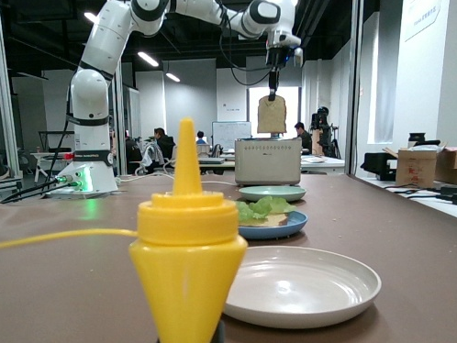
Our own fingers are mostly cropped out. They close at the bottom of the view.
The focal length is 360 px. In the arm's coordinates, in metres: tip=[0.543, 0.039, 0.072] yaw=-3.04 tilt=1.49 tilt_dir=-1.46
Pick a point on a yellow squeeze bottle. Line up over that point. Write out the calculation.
Yellow squeeze bottle: pixel (189, 238)
Where the gripper would land: below the image
Error right in the image ≈ 0.003 m
Error up in the image ≈ -0.032 m, ignoring height (the point only appears above the landing spot because of the viewpoint)
Image right, in the arm's axes = (cos(yaw), sin(yaw)) = (cos(-3.04), sin(-3.04)) = (-0.995, -0.101)
Image up, in the arm's axes = (-sin(yaw), cos(yaw)) = (0.101, -0.995)
Move = error right * image right + error up * image up = 0.003 * (-0.995, -0.101) + (-0.032) * (0.101, -0.995) = (-0.006, 0.032) m
New position = tip + move = (0.543, 0.039) + (-0.006, 0.032) = (0.537, 0.071) m
Length of the move = sqrt((-0.006)^2 + 0.032^2) = 0.033 m
Lined up to begin with (within 0.02 m)? 0.033 >= 0.02, so no
